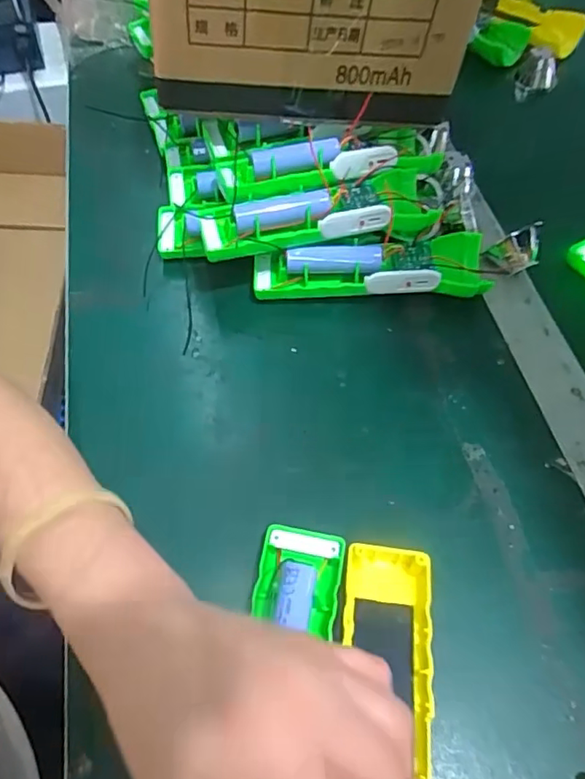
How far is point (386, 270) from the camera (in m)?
0.38
